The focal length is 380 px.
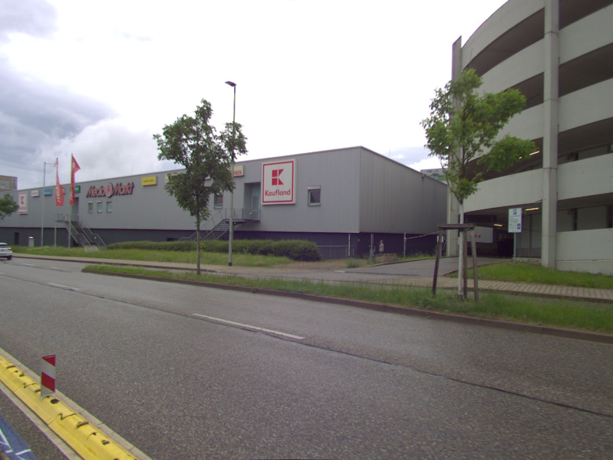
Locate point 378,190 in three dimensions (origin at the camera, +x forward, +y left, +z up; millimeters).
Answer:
(34506, -6423, 3455)

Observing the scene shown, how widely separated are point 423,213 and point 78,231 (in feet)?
162

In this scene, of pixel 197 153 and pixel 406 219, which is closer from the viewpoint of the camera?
pixel 197 153

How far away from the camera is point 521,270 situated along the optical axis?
579 inches

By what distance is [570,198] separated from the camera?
54.1 feet

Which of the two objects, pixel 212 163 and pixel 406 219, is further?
pixel 406 219

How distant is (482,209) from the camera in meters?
21.1

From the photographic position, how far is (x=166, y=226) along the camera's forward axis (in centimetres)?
4593

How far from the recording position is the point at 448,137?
25.9 ft

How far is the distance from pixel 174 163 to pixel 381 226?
24.5 metres

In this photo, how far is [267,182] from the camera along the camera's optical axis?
36.7m

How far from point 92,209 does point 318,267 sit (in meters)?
47.0

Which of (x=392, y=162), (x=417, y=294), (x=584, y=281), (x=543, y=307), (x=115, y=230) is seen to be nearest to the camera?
(x=543, y=307)

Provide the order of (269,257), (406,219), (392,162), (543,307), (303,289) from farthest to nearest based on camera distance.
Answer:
(406,219), (392,162), (269,257), (303,289), (543,307)

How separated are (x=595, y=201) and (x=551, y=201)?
123 inches

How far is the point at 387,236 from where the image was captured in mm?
36782

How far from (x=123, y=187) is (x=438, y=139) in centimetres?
5169

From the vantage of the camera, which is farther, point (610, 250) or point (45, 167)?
point (45, 167)

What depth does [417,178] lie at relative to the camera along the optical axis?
43544mm

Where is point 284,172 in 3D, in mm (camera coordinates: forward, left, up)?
(35561, 2026, 5222)

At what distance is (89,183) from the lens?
186ft

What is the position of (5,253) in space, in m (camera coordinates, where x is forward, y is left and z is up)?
(31.00, 24.95, -1.86)

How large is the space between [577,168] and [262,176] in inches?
1029
